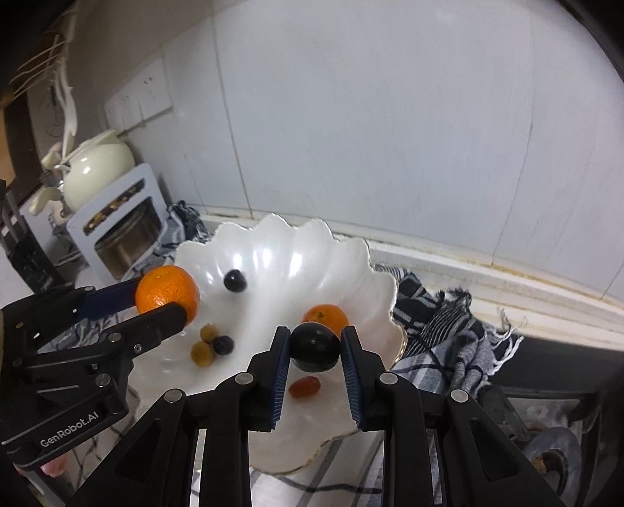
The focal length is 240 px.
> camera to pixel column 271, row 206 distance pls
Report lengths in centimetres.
32.3cm
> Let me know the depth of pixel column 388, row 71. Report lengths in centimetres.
15.3cm
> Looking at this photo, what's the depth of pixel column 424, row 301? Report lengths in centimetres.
24.7cm
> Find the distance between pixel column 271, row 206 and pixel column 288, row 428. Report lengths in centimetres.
27.3cm
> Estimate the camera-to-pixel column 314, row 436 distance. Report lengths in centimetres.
14.5cm
